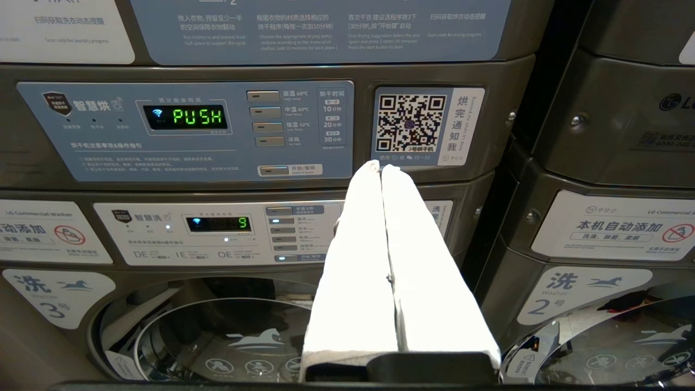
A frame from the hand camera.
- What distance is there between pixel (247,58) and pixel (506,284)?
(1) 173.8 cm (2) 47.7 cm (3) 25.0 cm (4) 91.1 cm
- (2)
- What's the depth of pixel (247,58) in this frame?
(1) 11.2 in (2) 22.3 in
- (1)
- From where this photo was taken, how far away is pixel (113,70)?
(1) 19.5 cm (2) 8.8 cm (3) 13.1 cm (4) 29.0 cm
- (4)
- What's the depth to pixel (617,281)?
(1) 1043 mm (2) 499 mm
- (2)
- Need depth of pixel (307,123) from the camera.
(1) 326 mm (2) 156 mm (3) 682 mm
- (1)
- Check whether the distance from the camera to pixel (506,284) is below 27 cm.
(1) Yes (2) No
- (2)
